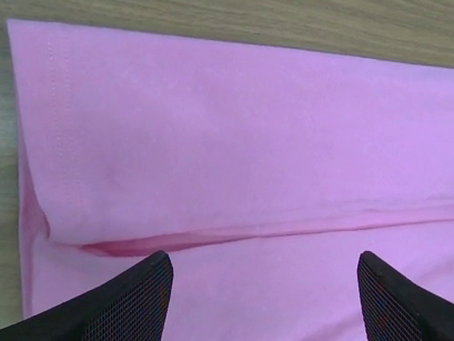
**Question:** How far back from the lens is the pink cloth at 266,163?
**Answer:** 26.8 centimetres from the camera.

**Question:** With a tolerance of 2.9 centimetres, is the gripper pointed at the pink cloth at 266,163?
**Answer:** No

